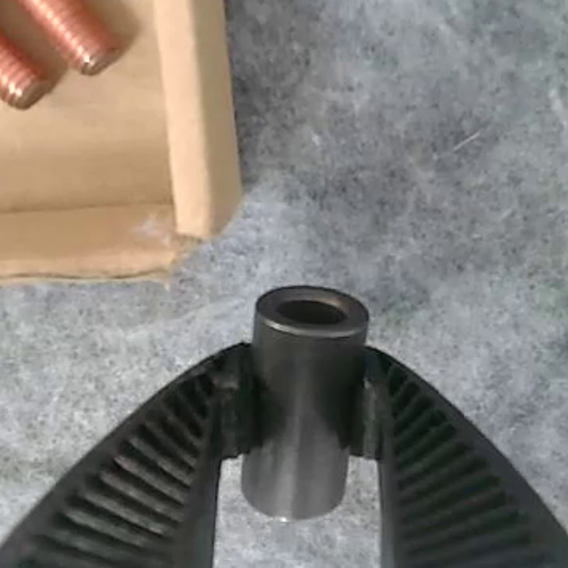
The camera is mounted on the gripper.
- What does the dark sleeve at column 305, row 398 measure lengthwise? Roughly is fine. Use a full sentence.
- The estimate for the length of the dark sleeve at column 305, row 398 is 0.04 m.
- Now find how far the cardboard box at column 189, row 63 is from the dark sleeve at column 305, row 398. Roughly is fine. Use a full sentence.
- The 3D distance between the dark sleeve at column 305, row 398 and the cardboard box at column 189, row 63 comes to 0.06 m.
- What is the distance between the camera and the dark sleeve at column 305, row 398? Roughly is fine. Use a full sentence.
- The dark sleeve at column 305, row 398 sits 0.12 m from the camera.
